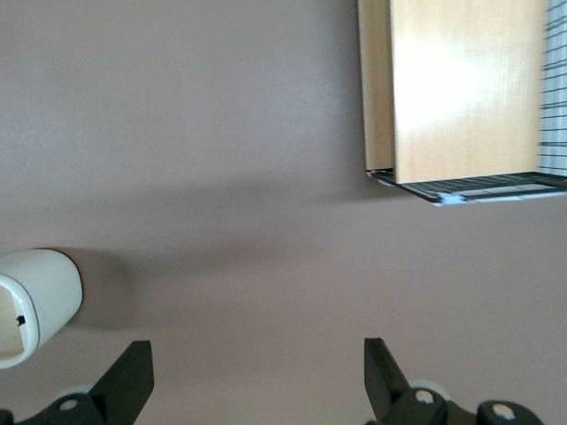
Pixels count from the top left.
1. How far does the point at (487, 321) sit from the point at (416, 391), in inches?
approx 23.7 inches
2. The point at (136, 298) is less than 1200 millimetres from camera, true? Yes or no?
yes
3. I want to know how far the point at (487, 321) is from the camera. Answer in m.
Maybe 0.597 metres.
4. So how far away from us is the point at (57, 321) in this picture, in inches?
Looks like 20.2 inches.
